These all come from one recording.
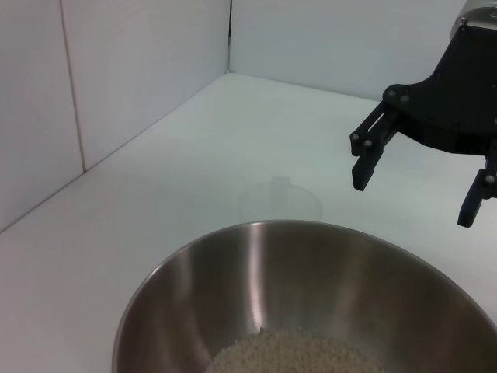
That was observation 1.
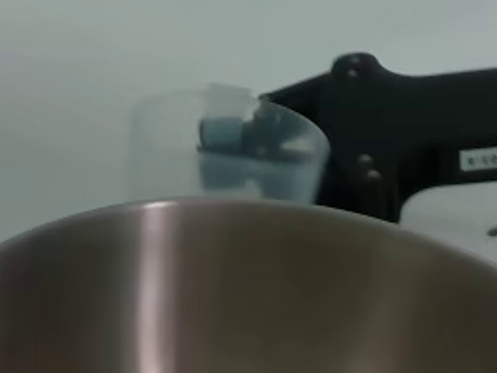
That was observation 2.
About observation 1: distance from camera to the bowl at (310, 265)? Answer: 0.365 m
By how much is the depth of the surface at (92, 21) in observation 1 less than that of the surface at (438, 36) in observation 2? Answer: 0.157 m
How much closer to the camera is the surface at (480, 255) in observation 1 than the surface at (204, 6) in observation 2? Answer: 0.184 m
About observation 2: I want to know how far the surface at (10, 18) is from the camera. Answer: 0.615 m
